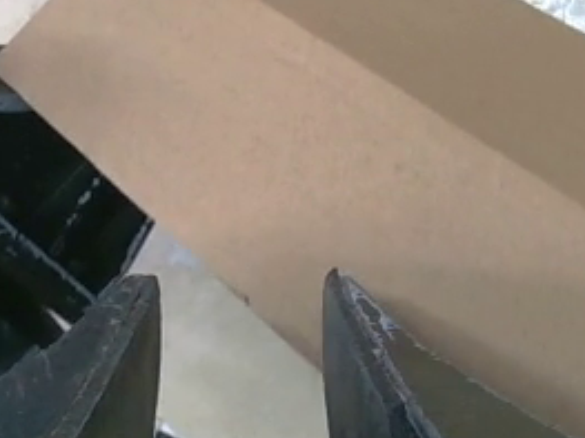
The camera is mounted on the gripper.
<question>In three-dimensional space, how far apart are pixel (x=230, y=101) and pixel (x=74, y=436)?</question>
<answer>110 mm.</answer>
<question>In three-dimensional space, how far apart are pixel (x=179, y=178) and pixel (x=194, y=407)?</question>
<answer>179 mm.</answer>
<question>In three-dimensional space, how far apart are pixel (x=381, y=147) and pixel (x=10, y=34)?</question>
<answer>289 mm.</answer>
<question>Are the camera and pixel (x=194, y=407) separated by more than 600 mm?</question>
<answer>No.</answer>
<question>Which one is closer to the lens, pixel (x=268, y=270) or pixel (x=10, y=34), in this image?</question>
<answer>Pixel (x=268, y=270).</answer>
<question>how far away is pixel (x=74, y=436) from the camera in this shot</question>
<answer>81 mm.</answer>
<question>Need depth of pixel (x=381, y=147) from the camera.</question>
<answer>168 mm.</answer>
